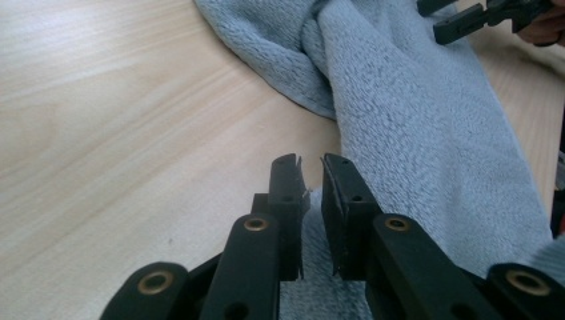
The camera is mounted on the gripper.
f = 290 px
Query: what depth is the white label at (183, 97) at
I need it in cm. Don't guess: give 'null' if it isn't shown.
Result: null
